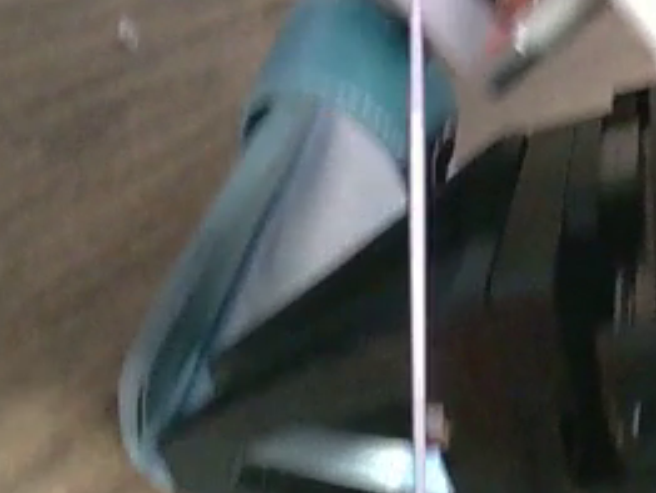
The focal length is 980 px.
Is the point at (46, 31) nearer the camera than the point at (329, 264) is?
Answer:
No
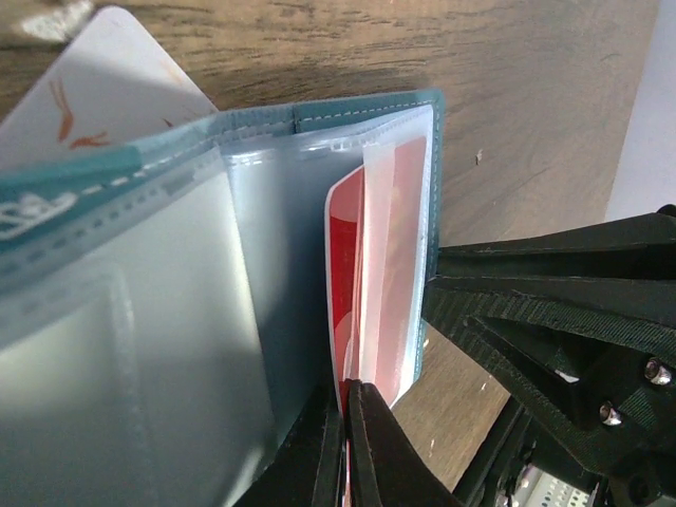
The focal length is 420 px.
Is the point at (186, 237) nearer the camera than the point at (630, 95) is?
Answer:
Yes
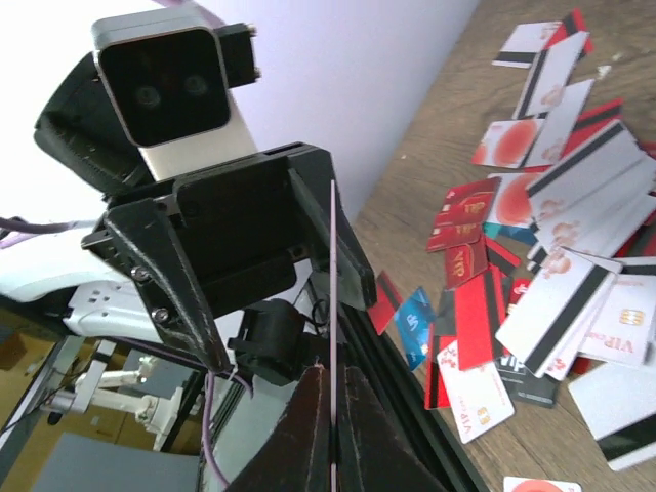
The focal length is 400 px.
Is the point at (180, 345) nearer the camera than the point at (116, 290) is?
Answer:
Yes
